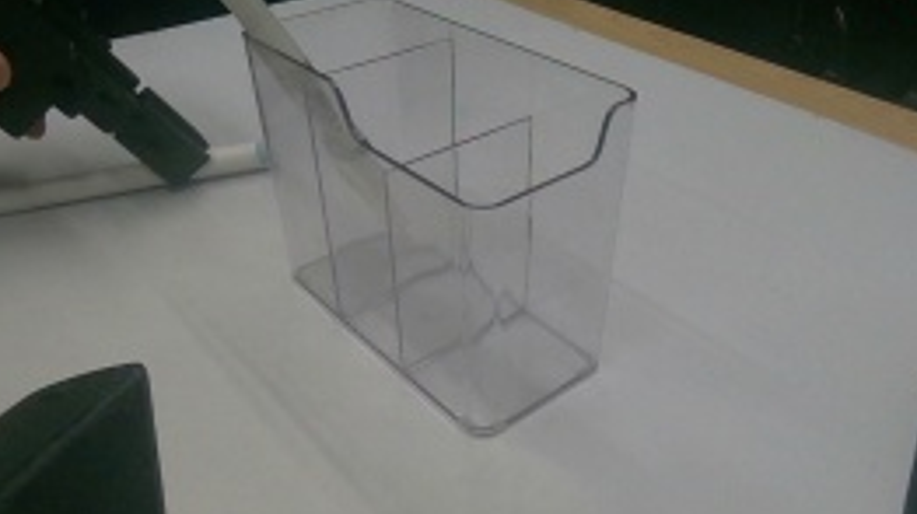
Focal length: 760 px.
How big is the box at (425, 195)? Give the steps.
Real size: about 12.2 cm
Endpoints: (401, 373), (449, 23)
Size in the image = sqrt((449 - 401)^2 + (373 - 23)^2) = 353 px
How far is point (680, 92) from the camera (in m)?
0.46
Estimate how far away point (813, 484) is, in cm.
23.3
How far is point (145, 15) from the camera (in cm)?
66.2
